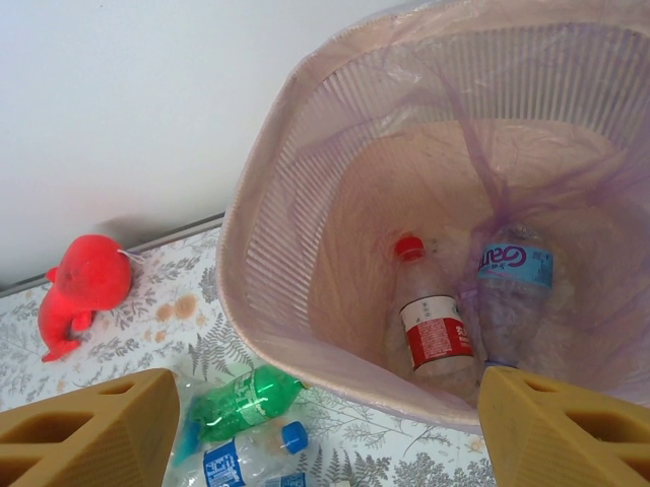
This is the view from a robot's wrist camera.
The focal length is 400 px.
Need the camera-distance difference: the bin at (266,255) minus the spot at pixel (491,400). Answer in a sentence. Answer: The front-to-back separation from the spot at pixel (491,400) back to the bin at (266,255) is 16.7 centimeters.
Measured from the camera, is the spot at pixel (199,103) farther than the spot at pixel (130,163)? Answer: No.
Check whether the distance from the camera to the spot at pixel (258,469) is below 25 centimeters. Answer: No.
